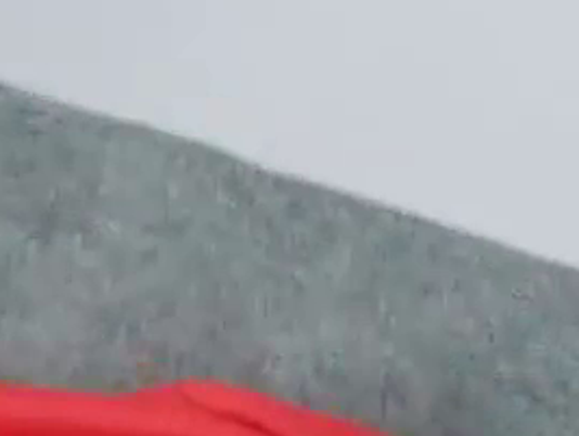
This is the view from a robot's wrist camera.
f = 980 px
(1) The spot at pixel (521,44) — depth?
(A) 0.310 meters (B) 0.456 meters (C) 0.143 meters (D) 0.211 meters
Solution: A
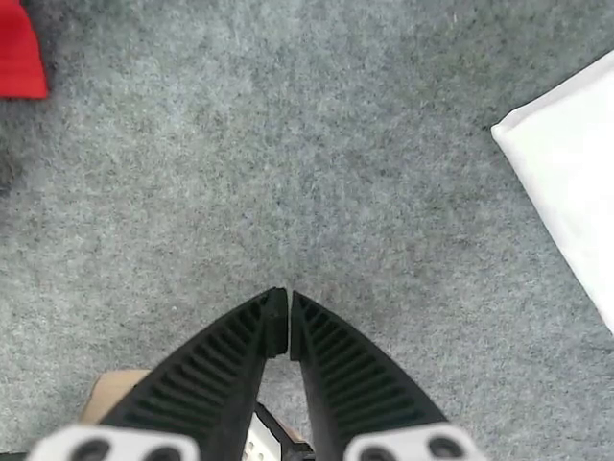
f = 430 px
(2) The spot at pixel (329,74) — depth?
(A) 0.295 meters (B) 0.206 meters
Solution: B
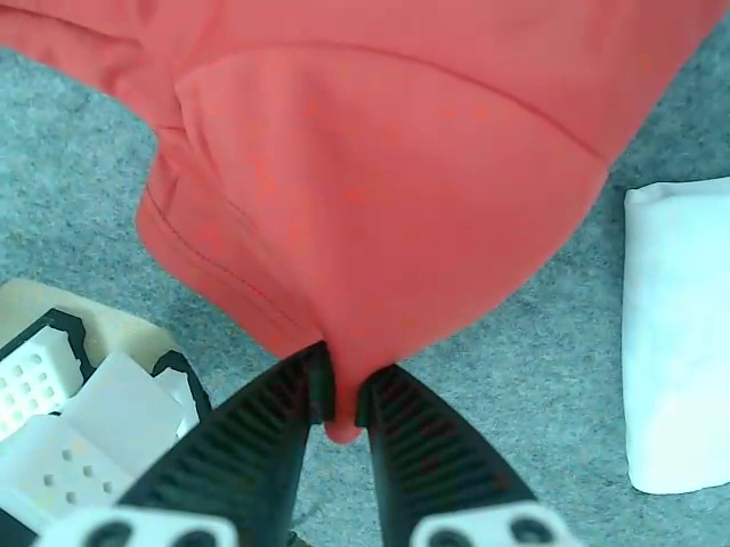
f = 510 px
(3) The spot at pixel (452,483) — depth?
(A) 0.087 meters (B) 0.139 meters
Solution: A
